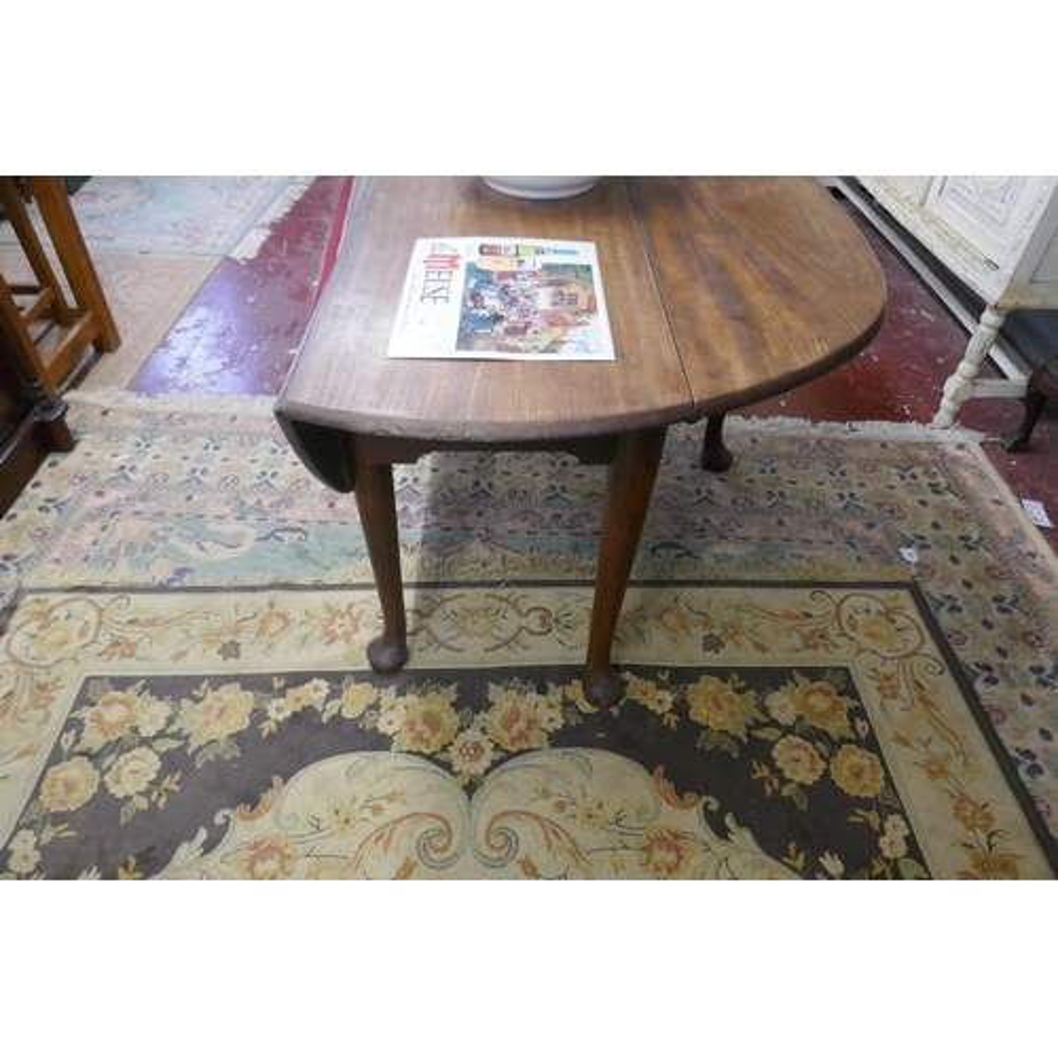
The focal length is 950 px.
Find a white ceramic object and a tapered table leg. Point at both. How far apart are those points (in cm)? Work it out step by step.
White ceramic object: pixel (540, 185), depth ≈ 207.8 cm
Tapered table leg: pixel (618, 553), depth ≈ 183.0 cm
Difference in the image plane ≈ 80.9 cm
Depth difference = 207.8 − 183.0 = 24.8 cm
Straight-line distance = √(difference in the image plane² + depth difference²) = √(80.9² + 24.8²) = 84.6 cm
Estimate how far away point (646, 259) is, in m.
1.890
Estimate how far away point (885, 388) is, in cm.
308.3
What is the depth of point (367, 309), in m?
1.716
